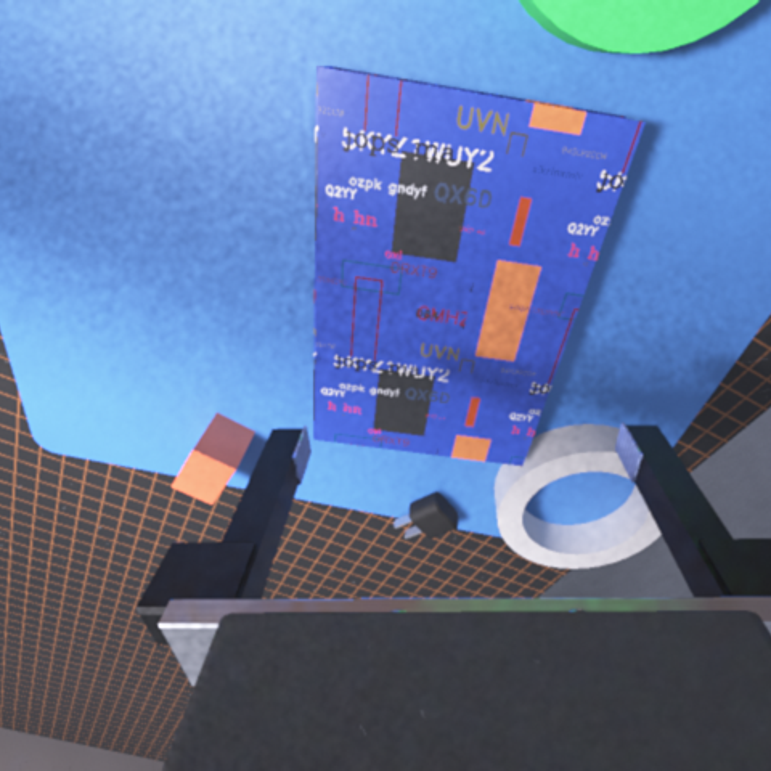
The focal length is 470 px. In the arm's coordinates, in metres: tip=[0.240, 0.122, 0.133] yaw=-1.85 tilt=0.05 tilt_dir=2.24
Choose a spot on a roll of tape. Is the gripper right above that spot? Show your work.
Roll of tape: at (580, 538)
Where the gripper would land: (457, 326)
Gap right in the picture ~ 0.086 m
Gap up in the picture ~ -0.167 m
Picture right, in the arm's axes = (cos(yaw), sin(yaw)) = (cos(-1.85), sin(-1.85)) = (-0.276, -0.961)
Picture up, in the arm's axes = (-sin(yaw), cos(yaw)) = (0.961, -0.276)
Move = gap right * picture right + gap up * picture up = 0.086 * (-0.276, -0.961) + (-0.167) * (0.961, -0.276) = (-0.184, -0.037) m
Target = tip + move = (0.240, 0.122) + (-0.184, -0.037) = (0.056, 0.085) m
Length of the move = sqrt((-0.184)**2 + (-0.037)**2) = 0.188 m
Lined up (within 0.02 m)? 0.188 >= 0.02, so no
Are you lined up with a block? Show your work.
Block: at (214, 458)
Where the gripper would land: (457, 326)
Gap right in the picture ~ -0.133 m
Gap up in the picture ~ -0.076 m
Picture right, in the arm's axes = (cos(yaw), sin(yaw)) = (cos(-1.85), sin(-1.85)) = (-0.276, -0.961)
Picture up, in the arm's axes = (-sin(yaw), cos(yaw)) = (0.961, -0.276)
Move = gap right * picture right + gap up * picture up = -0.133 * (-0.276, -0.961) + (-0.076) * (0.961, -0.276) = (-0.036, 0.149) m
Target = tip + move = (0.240, 0.122) + (-0.036, 0.149) = (0.204, 0.271) m
Length of the move = sqrt((-0.036)**2 + 0.149**2) = 0.153 m
Lined up (within 0.02 m)? 0.153 >= 0.02, so no
